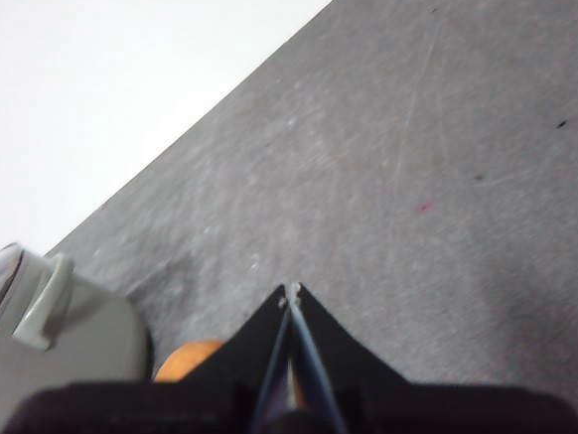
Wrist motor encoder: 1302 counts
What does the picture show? A dark gripper over a scuffed grey surface, with a rounded orange object and a pale grey object with a raised handle-like part nearby.
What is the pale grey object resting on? the scuffed grey surface
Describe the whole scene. A tilted view shows a worn grey surface with scratches, dark specks and a small pinkish-red mark, against a bright white background. A pale grey object with a raised handle-like part sits at the left edge. A dark gripper reaches in from the bottom, partly covering a rounded orange object.
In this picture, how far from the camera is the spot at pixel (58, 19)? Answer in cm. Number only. 69.6
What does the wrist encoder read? 1302 counts
